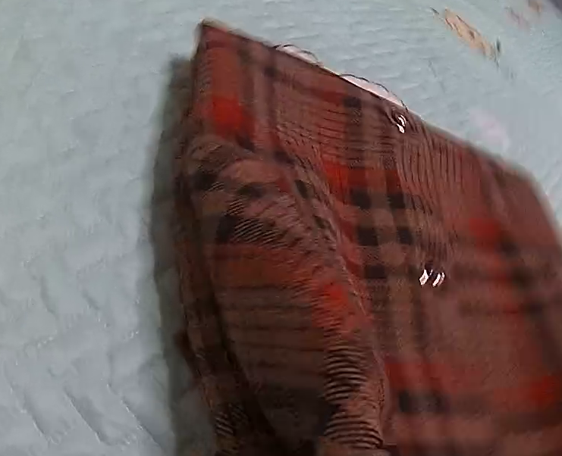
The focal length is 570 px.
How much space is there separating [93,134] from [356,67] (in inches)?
10.98

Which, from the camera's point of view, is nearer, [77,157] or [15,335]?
[15,335]

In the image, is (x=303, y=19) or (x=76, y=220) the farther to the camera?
(x=303, y=19)

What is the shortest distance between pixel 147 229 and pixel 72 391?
3.43 inches

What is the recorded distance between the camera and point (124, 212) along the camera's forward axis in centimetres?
24.8

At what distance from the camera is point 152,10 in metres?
0.370

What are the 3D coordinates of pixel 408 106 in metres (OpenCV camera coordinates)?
(0.110, -0.111, 0.487)

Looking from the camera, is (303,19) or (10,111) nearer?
(10,111)

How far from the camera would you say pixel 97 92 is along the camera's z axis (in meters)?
0.288

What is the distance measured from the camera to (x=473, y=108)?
0.584 meters

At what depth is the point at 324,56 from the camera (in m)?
0.461

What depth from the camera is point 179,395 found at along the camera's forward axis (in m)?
0.206

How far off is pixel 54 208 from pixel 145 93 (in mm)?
106

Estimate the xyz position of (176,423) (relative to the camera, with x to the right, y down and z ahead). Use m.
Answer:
(-0.040, 0.071, 0.197)

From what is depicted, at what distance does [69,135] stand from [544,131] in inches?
25.12

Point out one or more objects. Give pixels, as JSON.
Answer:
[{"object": "plaid garment", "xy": [437, 276]}]

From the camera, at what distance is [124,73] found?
1.014 feet

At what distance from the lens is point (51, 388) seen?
0.180m
